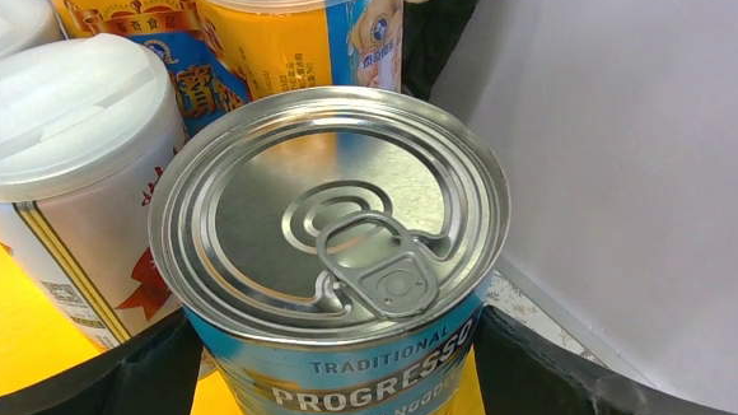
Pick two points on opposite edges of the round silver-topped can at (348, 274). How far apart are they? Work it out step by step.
Physical size ≈ 7.7 cm
Edge pixels: (213, 353), (505, 185)
Apparent size = √((505 - 213)² + (353 - 185)²) = 337 px
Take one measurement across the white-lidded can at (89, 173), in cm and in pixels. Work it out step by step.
Physical size ≈ 6.4 cm
Edge pixels: (8, 250), (173, 94)
Apparent size = √((173 - 8)² + (250 - 94)²) = 227 px
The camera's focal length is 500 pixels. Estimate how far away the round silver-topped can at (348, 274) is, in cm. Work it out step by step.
Depth = focal length · physical size / apparent size = 500 · 7.7 / 337 = 11.4 cm
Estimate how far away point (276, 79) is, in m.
0.149
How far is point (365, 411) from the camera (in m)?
0.121
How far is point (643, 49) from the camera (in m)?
0.398
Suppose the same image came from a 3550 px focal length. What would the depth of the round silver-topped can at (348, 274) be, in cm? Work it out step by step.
Depth = focal length · physical size / apparent size = 3550 · 7.7 / 337 = 81.1 cm
